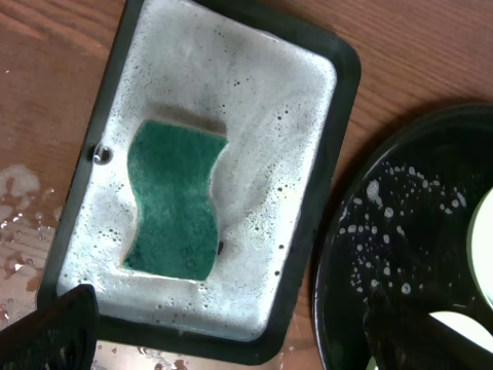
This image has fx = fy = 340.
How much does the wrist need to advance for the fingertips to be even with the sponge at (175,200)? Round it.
Around 15 centimeters to go.
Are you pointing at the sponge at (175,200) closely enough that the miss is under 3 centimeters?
nope
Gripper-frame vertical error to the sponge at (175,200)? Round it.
It's 5 centimeters down.
